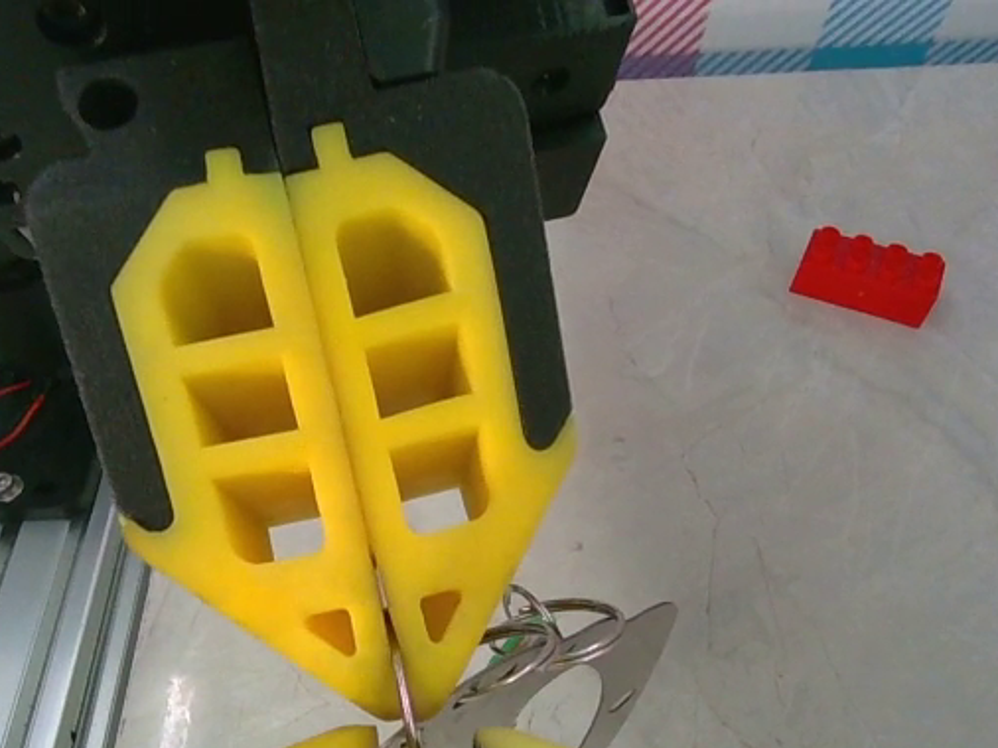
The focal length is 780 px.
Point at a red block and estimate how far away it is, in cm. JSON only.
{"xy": [868, 277], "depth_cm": 37.8}
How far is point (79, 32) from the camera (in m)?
0.083
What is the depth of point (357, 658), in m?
0.087
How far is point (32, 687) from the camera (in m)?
0.291
